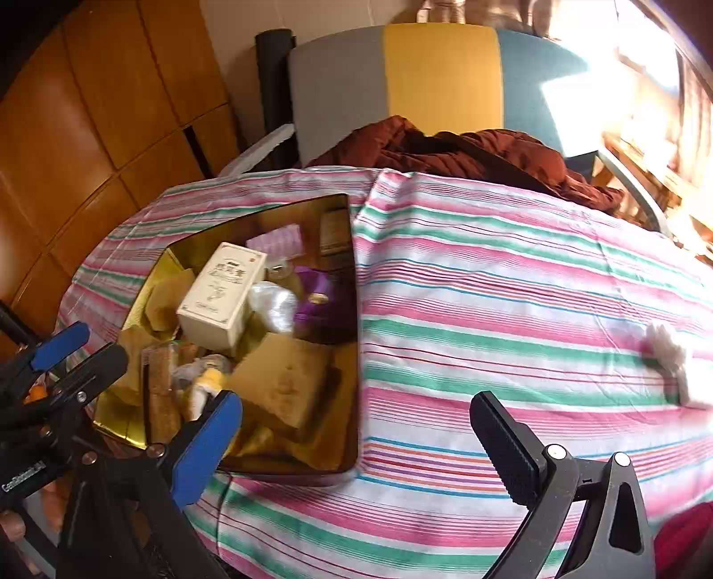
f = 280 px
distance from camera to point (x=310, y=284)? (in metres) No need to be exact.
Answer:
0.23
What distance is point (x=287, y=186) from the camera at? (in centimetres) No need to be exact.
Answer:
44
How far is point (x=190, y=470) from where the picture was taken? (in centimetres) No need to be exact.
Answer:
6
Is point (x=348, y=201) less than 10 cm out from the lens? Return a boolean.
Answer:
False
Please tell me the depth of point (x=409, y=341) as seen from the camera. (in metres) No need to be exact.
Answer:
0.23
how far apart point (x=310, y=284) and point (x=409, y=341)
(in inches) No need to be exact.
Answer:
4
